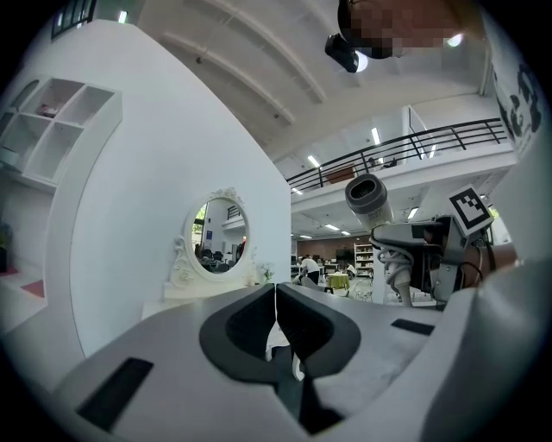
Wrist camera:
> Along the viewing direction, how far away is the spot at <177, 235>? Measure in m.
0.691 m from the camera.
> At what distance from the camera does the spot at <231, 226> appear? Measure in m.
I'd say 1.030 m.
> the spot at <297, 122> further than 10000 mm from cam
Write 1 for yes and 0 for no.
0
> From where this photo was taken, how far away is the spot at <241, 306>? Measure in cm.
Looks like 7.0 cm.
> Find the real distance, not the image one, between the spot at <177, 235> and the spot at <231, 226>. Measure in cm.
About 42.1 cm apart.
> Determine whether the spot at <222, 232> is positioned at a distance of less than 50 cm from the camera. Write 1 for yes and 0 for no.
0
